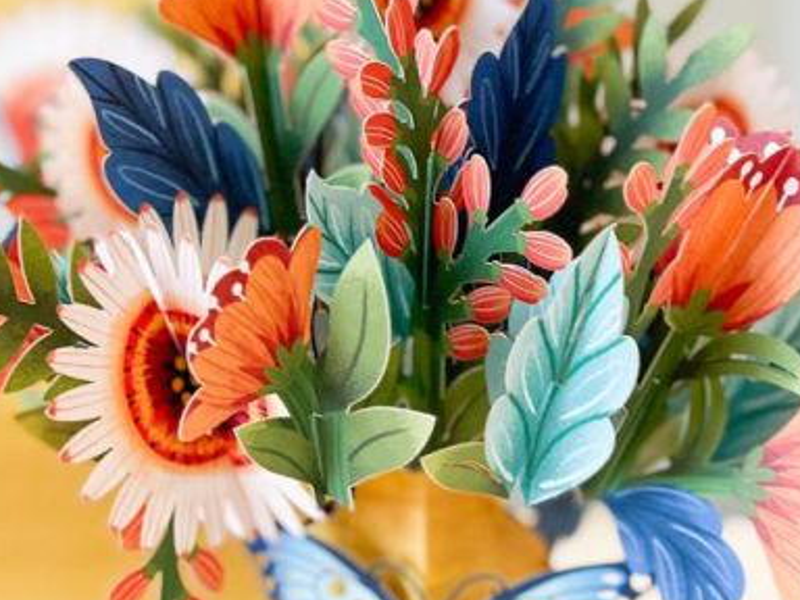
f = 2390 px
Tell me the distance from the camera to the white daisy flower located at (159, 384).
A. 12.4 centimetres
B. 50.2 centimetres
C. 25.0 centimetres
D. 100.9 centimetres
B.
From the camera, how far is the pop-up paper flower bouquet?
A. 52.4 centimetres
B. 140.5 centimetres
C. 32.0 centimetres
D. 85.8 centimetres
A.
From where the camera sits, does the point at (390, 526) lie nearer than the fern-like paper leaf located at (563, 380)?
A. No
B. Yes
A.
What depth does the camera see the point at (146, 405) at?
A. 34.6 centimetres
B. 50.1 centimetres
C. 23.9 centimetres
D. 72.5 centimetres
B.
Checking: how far is the point at (448, 296) from my camera right now?
A. 51.3 centimetres
B. 93.6 centimetres
C. 311.7 centimetres
D. 170.8 centimetres
A.
What is the distance between the camera and the point at (382, 21)?
A. 50.2 centimetres
B. 25.6 centimetres
A.
Compute the norm of the vector from the point at (390, 526) to the point at (146, 405).
A. 13.0 centimetres
B. 8.4 centimetres
C. 20.0 centimetres
B.
